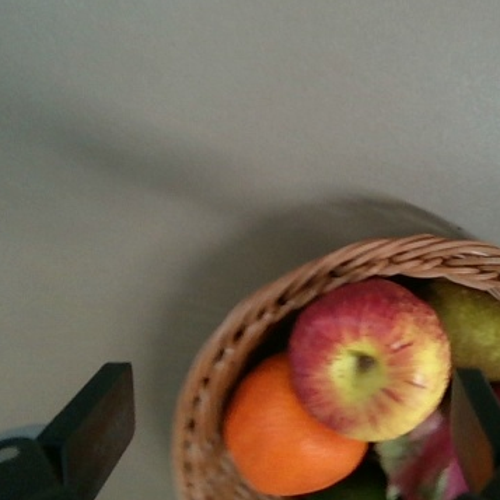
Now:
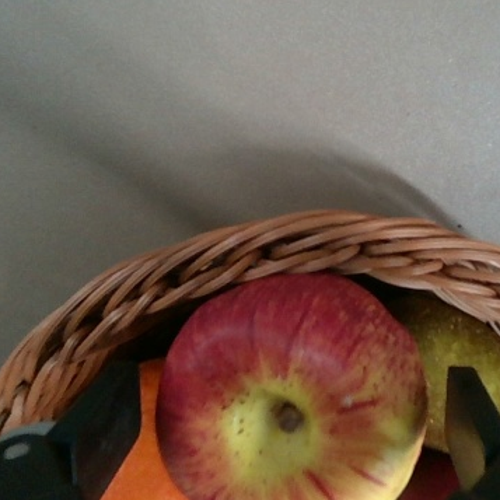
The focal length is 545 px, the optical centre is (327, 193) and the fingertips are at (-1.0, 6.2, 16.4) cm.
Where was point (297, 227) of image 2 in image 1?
[349, 255]
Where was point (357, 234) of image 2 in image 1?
[386, 252]
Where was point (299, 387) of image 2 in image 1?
[368, 344]
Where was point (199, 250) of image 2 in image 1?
[294, 280]
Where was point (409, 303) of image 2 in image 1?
[431, 287]
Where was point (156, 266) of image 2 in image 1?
[271, 295]
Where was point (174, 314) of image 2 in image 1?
[285, 321]
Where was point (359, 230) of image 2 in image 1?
[386, 249]
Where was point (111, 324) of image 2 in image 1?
[251, 334]
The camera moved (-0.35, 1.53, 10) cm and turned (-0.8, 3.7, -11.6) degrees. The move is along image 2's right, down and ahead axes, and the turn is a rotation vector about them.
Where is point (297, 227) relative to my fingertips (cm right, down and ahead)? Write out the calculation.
In image 1: (349, 255)
Lens distortion: small
Corrected for the turn = (349, 255) rotated by (0.8, -3.7, 11.6) degrees = (302, 247)
Disparity in y = 247 − 227 = 20 px
Pixels from centre = 247 − 193 = 54 px
Depth = (focal length × move down − pixels from centre × move ahead) / disparity = (545 × 1.53 − 54 × 10) / 20 = (833.85 − 540) / 20 = 293.85 / 20 = 14.7 cm
Right of the camera = (x − centre x) × depth / focal length = (297 − 327) × 14.7 / 545 = -0.8 cm
Down from the camera = (y − centre y) × depth / focal length = (227 − 193) × 14.7 / 545 = 0.9 cm
Offset = (right, down, depth) − fingertips = (-0.8, 0.9, 14.7) − (-1.0, 6.2, 16.4) = (0.2, -5.3, -1.7) cm
Would the fingertips close on that exact spot? no
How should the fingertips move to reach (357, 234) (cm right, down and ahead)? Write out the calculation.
In image 1: (386, 252)
Lens distortion: small, but there's too little parallax to triangulate reliably
Depth ≈ 15.5 cm
Right of the camera = (x − centre x) × depth / focal length = (357 − 327) × 15.5 / 545 = 0.9 cm
Down from the camera = (y − centre y) × depth / focal length = (234 − 193) × 15.5 / 545 = 1.2 cm
Offset = (right, down, depth) − fingertips = (0.9, 1.2, 15.5) − (-1.0, 6.2, 16.4) = (1.9, -5.0, -0.9) cm
Would the fingertips close on that exact spot? no
